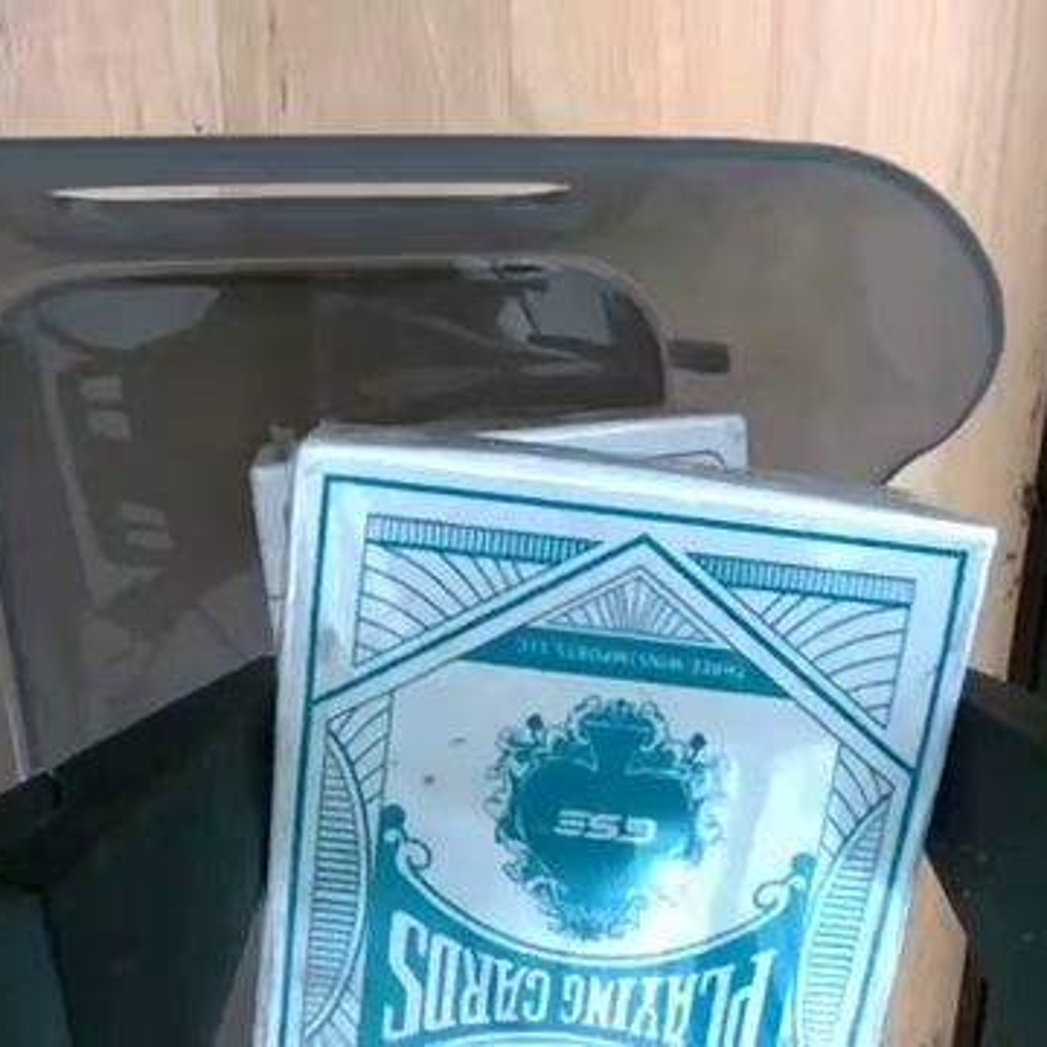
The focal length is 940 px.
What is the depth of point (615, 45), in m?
0.165
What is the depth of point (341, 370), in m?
0.168
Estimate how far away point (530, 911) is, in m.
0.090
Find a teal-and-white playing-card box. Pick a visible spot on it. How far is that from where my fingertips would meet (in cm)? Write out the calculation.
Where the fingertips would meet: pixel (589, 689), depth ≈ 10.9 cm
Teal-and-white playing-card box: pixel (626, 655), depth ≈ 8.7 cm
Ahead = object depth − fingertip depth = 8.7 − 10.9 = -2.2 cm
Right of the fingertips ≈ 0.1 cm
Down from the fingertips ≈ -0.7 cm
Total distance = √(ahead² + right² + down²) = √((-2.2)² + 0.1² + (-0.7)²) = 2.3 cm
